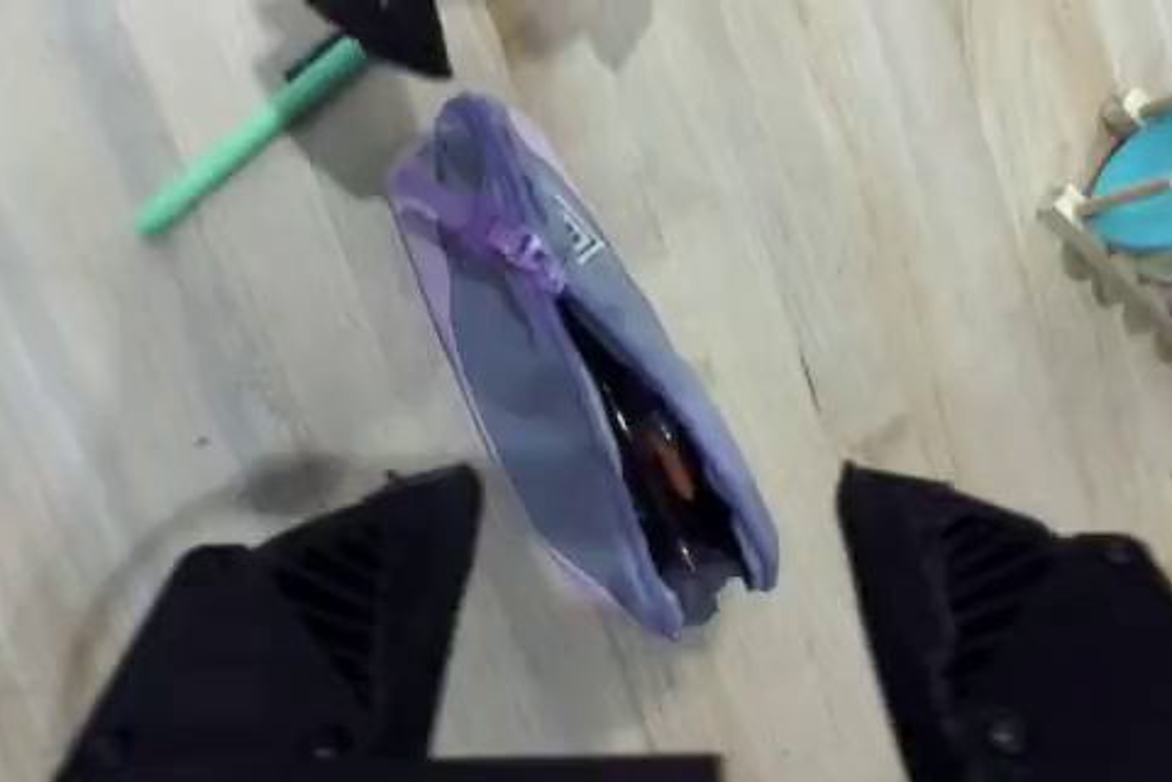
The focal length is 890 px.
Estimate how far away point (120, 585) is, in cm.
34.7
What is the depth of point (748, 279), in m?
0.422
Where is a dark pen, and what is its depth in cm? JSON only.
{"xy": [655, 465], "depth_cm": 37.3}
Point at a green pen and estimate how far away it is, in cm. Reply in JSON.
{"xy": [255, 142], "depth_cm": 35.4}
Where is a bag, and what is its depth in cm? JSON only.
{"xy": [572, 394], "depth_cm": 30.4}
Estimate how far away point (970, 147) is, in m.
0.458
